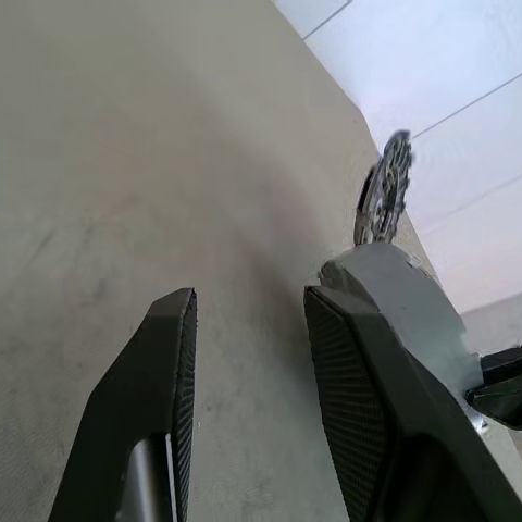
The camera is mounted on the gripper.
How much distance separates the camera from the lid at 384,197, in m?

About 0.233 meters from the camera.

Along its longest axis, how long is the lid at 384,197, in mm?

Best guess, 61 millimeters.

